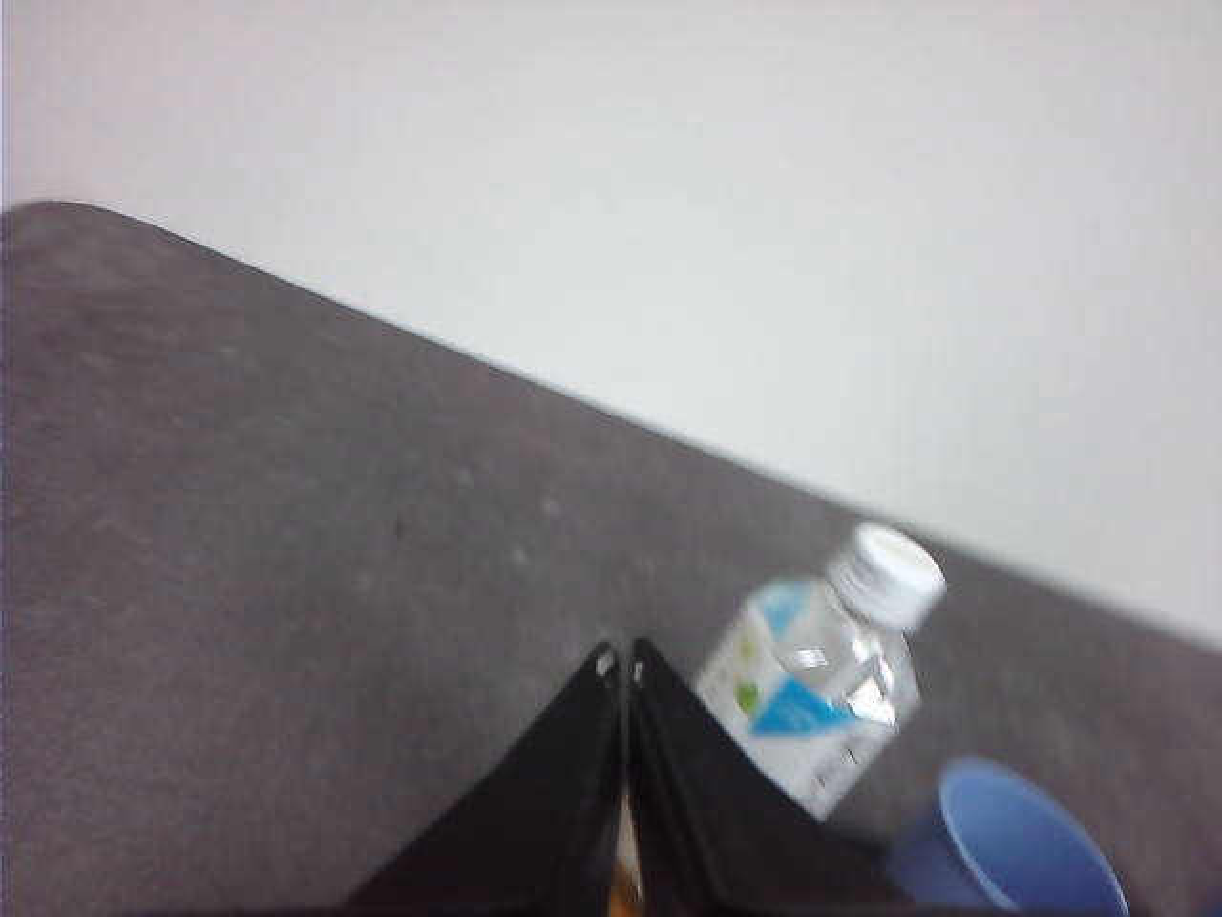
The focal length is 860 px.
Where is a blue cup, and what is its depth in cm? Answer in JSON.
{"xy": [1003, 841], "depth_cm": 37.5}
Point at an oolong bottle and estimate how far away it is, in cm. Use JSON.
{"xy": [821, 673], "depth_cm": 26.9}
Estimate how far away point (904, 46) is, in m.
0.603
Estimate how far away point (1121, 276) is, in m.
0.691
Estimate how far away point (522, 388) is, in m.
0.727
